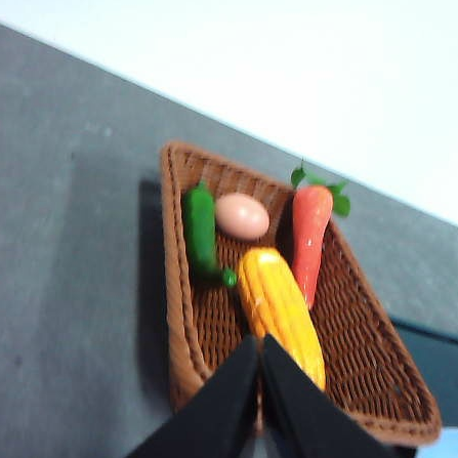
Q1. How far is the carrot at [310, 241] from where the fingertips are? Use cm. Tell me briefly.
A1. That's about 33.4 cm.

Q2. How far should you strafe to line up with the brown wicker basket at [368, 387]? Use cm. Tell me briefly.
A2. About 8.1 cm right, I think.

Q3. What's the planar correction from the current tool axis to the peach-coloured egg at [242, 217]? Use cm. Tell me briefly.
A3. Move the gripper 1.8 cm left and 6.9 cm down.

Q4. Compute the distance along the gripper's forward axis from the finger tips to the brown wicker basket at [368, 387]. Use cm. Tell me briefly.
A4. 18.6 cm forward.

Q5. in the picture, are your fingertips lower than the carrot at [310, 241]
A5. Yes.

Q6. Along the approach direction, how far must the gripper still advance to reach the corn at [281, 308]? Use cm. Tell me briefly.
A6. About 18.9 cm, forward only.

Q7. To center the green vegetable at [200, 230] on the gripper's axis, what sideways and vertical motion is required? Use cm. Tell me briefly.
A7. Go 5.1 cm left and 6.1 cm down.

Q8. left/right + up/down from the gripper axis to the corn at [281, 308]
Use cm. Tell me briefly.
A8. Move 1.4 cm right and 9.6 cm down.

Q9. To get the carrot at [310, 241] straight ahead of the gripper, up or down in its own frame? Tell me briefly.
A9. Move the gripper down.

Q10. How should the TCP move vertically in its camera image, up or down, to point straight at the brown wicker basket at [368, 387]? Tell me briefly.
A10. Down, toward the brown wicker basket at [368, 387].

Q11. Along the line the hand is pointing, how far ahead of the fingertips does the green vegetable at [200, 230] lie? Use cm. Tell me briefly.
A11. 26.0 cm more.

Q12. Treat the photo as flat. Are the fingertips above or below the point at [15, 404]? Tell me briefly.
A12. In the photo, the fingertips are above the point at [15, 404].

